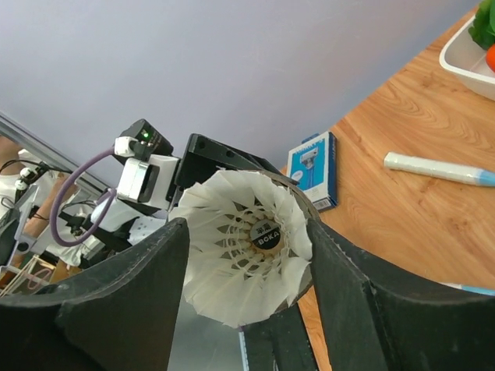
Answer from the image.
Would it be a mistake to say the white shuttlecock at 241,212 is farther from the camera than the white racket handle at 459,173? -> Yes.
A helper must lay a rope straight from the camera to one object. Which requires the shortest rope, the white shuttlecock at 241,212 or the white racket handle at 459,173? -> The white shuttlecock.
Suppose the picture is rotated 180 degrees. Which side of the gripper would the white racket handle at 459,173 then be on, right or left? -> Left.
Which way, right or left, should the view swing so the shot moves off the white shuttlecock at 241,212 and onto the white racket handle at 459,173? -> Right.
